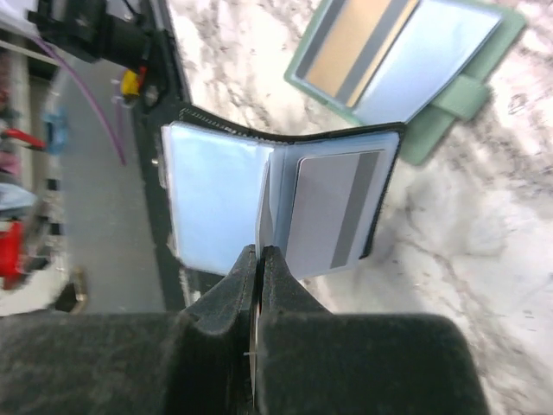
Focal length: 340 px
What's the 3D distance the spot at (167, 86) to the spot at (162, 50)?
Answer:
About 6.0 cm, straight-line.
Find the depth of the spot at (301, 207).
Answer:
18.0 cm.
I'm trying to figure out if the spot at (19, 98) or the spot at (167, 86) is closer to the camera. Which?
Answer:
The spot at (167, 86) is nearer the lens.
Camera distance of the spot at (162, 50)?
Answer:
Somewhere near 48.2 cm.
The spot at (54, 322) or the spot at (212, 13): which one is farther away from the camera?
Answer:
The spot at (212, 13) is further.
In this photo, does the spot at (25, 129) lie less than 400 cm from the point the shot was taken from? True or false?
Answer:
true
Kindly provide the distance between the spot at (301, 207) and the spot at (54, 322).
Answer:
They're about 15.1 cm apart.
